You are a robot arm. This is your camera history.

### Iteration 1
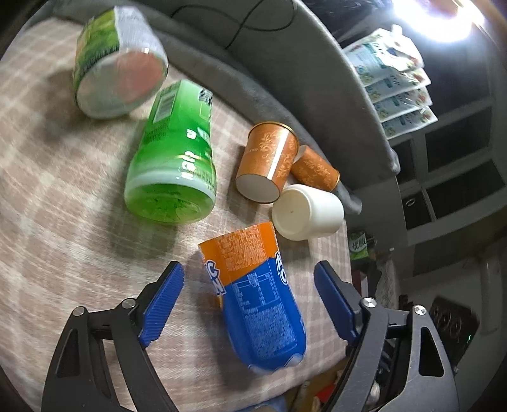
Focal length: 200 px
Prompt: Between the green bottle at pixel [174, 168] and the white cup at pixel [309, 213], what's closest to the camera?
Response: the green bottle

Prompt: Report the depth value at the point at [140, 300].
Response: 7.2cm

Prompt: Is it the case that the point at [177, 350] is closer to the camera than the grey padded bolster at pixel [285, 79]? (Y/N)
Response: Y


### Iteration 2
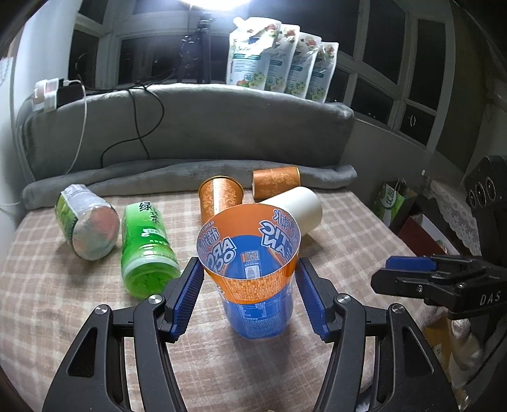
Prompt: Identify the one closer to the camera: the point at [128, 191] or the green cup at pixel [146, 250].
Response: the green cup at pixel [146, 250]

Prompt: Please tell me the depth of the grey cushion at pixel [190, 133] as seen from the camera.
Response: 34.7cm

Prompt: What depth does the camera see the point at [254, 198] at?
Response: 37.1cm

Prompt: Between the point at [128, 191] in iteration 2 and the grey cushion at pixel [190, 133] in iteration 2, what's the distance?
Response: 16.5cm

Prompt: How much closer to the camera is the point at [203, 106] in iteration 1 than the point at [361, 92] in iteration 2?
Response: 100.2cm

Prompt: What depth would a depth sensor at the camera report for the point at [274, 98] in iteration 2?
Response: 35.1cm

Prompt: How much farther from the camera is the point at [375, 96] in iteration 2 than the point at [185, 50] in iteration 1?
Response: 99.7cm

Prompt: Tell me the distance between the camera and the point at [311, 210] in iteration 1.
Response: 21.4cm

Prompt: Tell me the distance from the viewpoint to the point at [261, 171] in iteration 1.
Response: 19.5cm

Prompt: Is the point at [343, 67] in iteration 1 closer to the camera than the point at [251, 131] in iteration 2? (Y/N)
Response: Y

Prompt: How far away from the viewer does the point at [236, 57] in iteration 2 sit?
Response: 38.2cm

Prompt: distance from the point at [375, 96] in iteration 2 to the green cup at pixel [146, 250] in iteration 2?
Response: 185.4cm

